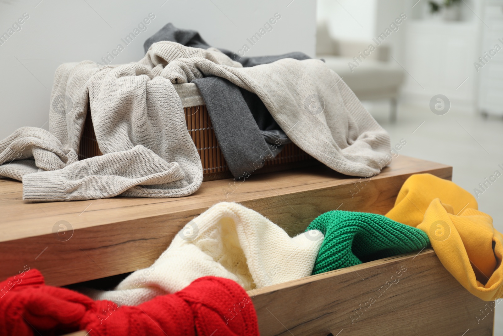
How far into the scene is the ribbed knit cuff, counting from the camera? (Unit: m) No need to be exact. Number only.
0.96
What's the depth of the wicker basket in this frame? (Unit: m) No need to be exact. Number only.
1.08
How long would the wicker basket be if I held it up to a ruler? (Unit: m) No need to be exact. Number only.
0.39
